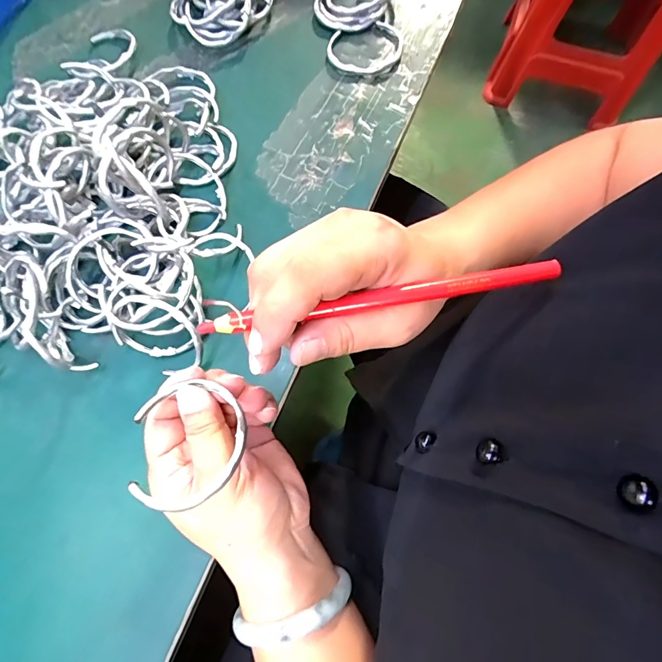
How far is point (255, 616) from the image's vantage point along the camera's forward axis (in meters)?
0.210

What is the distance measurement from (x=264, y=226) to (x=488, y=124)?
42.13 inches

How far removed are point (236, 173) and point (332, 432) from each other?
24.8cm

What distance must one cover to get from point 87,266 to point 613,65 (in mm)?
1342

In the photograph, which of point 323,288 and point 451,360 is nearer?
point 323,288

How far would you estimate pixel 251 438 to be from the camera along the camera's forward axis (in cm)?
24.7

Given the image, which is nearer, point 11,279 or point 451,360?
point 451,360

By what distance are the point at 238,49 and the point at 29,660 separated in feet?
1.613

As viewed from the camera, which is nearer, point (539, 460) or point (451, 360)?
point (539, 460)

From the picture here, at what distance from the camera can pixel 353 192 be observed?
0.334 m

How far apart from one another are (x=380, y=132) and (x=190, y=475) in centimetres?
30.2

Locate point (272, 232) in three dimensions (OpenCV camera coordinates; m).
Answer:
(-0.047, -0.079, 0.325)

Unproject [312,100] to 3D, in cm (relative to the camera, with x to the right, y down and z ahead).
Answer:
(-1.6, -20.2, 35.6)

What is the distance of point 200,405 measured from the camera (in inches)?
8.50

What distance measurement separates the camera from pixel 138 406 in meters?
0.300

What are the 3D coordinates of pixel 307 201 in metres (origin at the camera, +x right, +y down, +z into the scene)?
(-0.019, -0.106, 0.331)

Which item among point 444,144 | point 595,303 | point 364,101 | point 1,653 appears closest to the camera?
point 595,303

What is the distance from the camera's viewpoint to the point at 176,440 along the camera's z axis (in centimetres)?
22.1

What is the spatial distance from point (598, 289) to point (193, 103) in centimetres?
33.9

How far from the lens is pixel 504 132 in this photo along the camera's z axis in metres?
1.144

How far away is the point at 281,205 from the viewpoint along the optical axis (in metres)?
0.331

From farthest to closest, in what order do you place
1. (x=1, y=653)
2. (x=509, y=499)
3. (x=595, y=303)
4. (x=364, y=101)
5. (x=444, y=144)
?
(x=444, y=144) → (x=364, y=101) → (x=1, y=653) → (x=595, y=303) → (x=509, y=499)

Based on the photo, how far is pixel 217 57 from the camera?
1.212 feet
